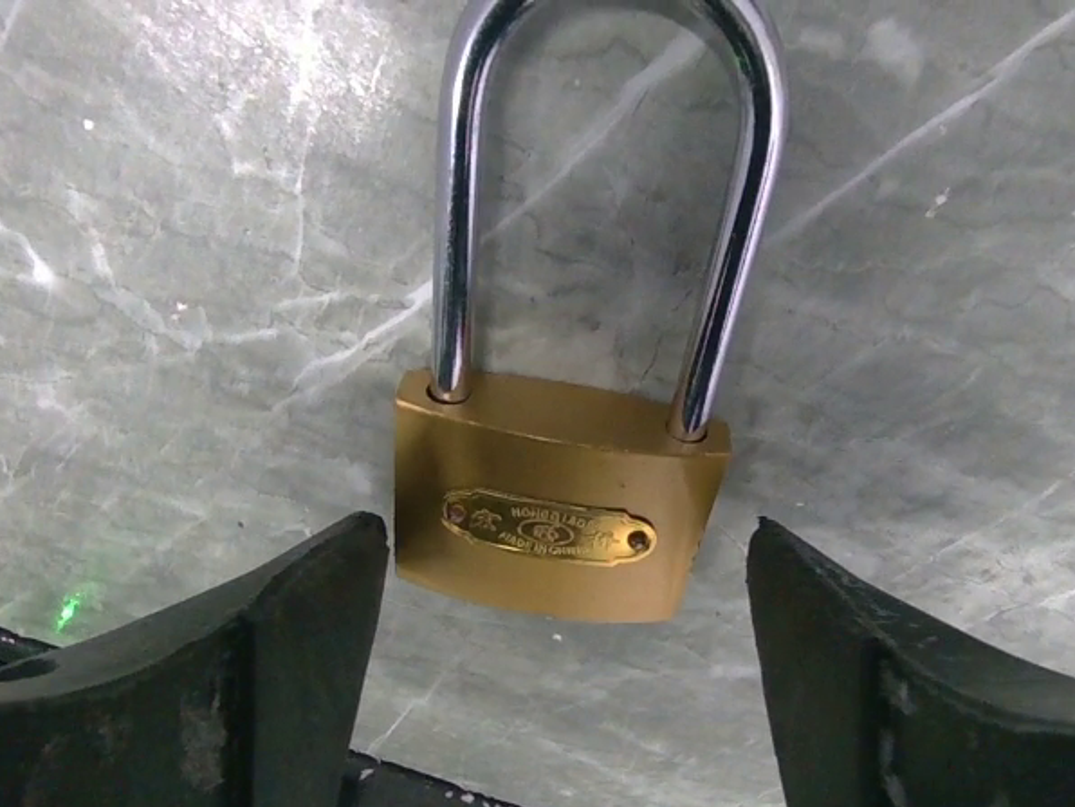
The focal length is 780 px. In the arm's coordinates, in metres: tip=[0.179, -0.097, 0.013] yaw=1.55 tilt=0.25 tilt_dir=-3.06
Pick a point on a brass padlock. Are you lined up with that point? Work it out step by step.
Brass padlock: pixel (558, 473)
Going straight down, the gripper lands at: (565, 529)
Error right in the image ≈ 0.000 m
Error up in the image ≈ 0.021 m
Image right, in the arm's axes = (cos(yaw), sin(yaw)) = (cos(1.55), sin(1.55)) = (0.021, 1.000)
Image up, in the arm's axes = (-sin(yaw), cos(yaw)) = (-1.000, 0.021)
Move = error right * image right + error up * image up = 0.000 * (0.021, 1.000) + 0.021 * (-1.000, 0.021) = (-0.021, 0.000) m
Goal = tip + move = (0.179, -0.097) + (-0.021, 0.000) = (0.158, -0.097) m
Length of the move = sqrt((-0.021)^2 + 0.000^2) = 0.021 m
Lined up (within 0.02 m)? 0.021 >= 0.02, so no
